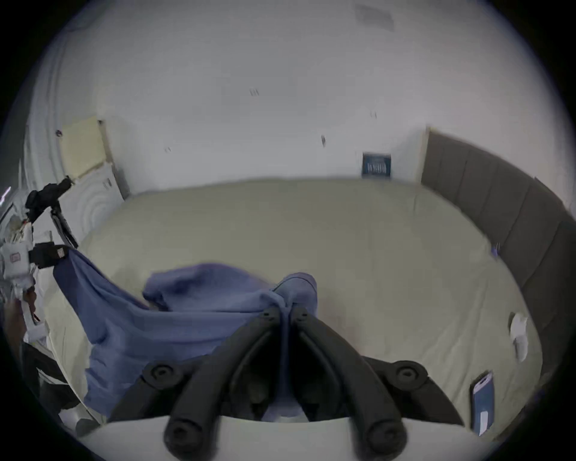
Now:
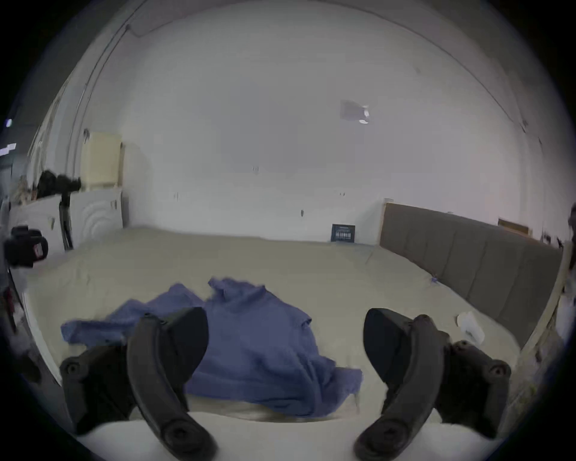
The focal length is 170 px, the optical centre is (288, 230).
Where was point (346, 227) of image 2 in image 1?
[381, 158]
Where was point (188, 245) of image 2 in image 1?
[185, 205]
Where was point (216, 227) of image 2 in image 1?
[219, 173]
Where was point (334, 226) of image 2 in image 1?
[365, 156]
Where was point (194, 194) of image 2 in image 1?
[186, 141]
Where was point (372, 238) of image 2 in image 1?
[413, 173]
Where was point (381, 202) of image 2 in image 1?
[423, 128]
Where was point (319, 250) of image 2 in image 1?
[350, 190]
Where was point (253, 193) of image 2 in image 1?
[256, 124]
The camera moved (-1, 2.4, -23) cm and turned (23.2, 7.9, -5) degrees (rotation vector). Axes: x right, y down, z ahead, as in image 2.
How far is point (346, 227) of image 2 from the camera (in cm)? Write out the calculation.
Same point in image 1: (381, 158)
Lens distortion: too large to triangulate
Depth by eye: about 119.3 cm
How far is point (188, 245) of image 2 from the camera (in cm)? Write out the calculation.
Same point in image 1: (185, 205)
Lens distortion: too large to triangulate
Depth by eye: about 85.2 cm
